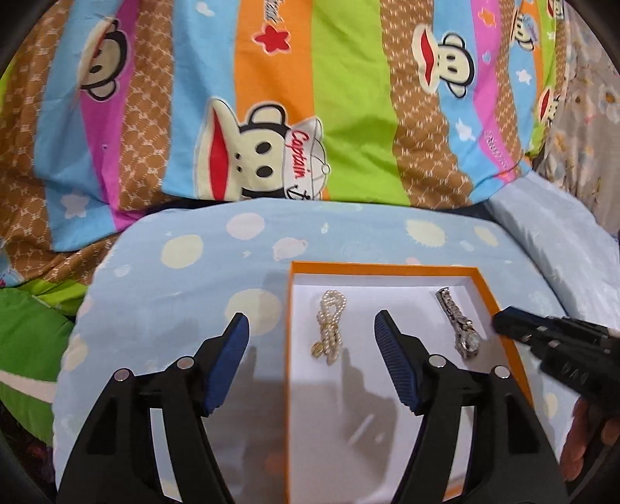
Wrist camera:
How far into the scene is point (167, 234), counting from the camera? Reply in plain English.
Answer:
From where the picture was taken, point (167, 234) is about 25.8 centimetres away.
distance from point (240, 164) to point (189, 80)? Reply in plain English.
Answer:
As the crow flies, point (240, 164) to point (189, 80) is 17.3 centimetres.
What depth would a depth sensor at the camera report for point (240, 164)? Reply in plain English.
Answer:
The picture puts point (240, 164) at a depth of 32.0 centimetres.
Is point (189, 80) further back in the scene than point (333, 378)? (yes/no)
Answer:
yes
